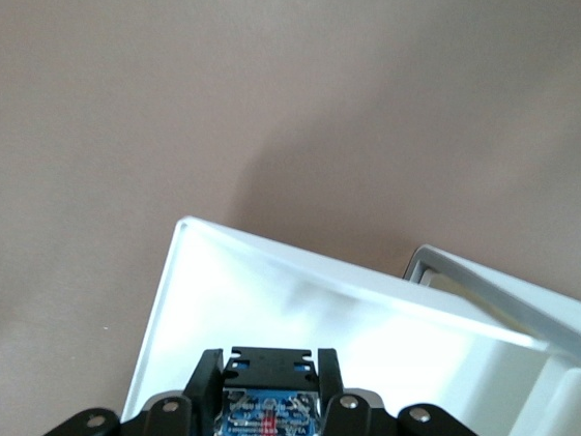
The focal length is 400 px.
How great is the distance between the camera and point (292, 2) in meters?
0.27

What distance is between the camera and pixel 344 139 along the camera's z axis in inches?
11.58

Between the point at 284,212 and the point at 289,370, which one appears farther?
the point at 284,212

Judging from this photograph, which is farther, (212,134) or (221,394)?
(212,134)

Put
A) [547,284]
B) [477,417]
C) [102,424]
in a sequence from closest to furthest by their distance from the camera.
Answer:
[102,424] → [477,417] → [547,284]

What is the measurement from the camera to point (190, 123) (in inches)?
11.02

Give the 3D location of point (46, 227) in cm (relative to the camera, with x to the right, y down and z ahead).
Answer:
(-17.2, 0.7, 28.2)

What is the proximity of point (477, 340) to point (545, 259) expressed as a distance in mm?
143

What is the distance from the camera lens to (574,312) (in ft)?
0.81

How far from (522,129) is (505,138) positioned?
15mm

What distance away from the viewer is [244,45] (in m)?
0.27

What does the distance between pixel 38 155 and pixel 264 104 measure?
158 millimetres

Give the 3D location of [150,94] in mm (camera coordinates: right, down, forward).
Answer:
(-95, -84, 273)

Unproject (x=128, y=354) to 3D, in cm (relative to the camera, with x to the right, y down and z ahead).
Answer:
(-12.4, 10.5, 30.6)

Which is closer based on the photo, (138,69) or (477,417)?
(477,417)

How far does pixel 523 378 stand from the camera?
0.20m

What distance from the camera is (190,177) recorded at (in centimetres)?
28.7

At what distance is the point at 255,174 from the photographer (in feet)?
0.96

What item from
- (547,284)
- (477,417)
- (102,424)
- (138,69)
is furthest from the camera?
(547,284)

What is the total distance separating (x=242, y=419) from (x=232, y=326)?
0.342ft

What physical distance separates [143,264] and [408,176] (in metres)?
0.21

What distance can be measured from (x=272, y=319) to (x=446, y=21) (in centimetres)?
24.0

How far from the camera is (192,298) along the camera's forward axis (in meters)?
0.22
